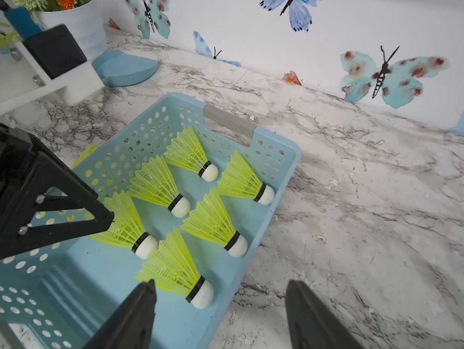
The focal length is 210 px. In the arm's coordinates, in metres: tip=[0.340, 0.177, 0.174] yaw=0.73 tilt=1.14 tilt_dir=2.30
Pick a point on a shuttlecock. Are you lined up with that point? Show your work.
Shuttlecock: pixel (169, 267)
Spot straight below the gripper: (216, 321)
Gap right in the picture ≈ -0.051 m
Gap up in the picture ≈ 0.052 m
Picture right, in the arm's axes = (cos(yaw), sin(yaw)) = (cos(0.73), sin(0.73)) = (0.745, 0.667)
Picture up, in the arm's axes = (-sin(yaw), cos(yaw)) = (-0.667, 0.745)
Move = gap right * picture right + gap up * picture up = -0.051 * (0.745, 0.667) + 0.052 * (-0.667, 0.745) = (-0.073, 0.005) m
Goal = tip + move = (0.340, 0.177) + (-0.073, 0.005) = (0.267, 0.182) m
Distance to move = sqrt((-0.073)^2 + 0.005^2) = 0.073 m
Lined up (within 0.02 m)? 0.073 >= 0.02, so no
